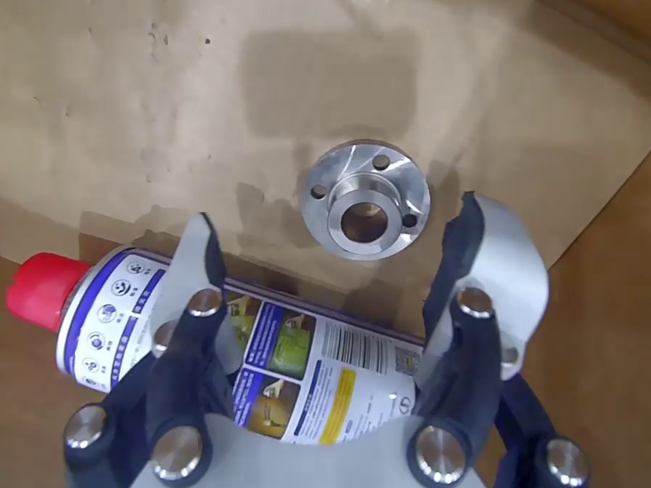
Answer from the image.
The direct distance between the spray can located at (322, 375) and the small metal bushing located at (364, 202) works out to 7 centimetres.
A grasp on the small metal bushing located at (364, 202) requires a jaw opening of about 6 centimetres.
